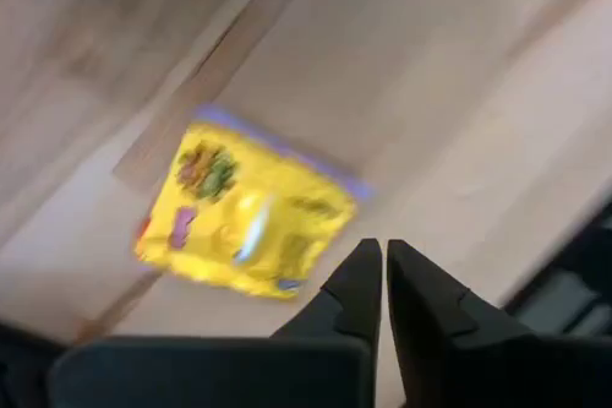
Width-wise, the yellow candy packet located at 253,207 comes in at 2.8 inches.
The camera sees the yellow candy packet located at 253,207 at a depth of 6.5 inches.
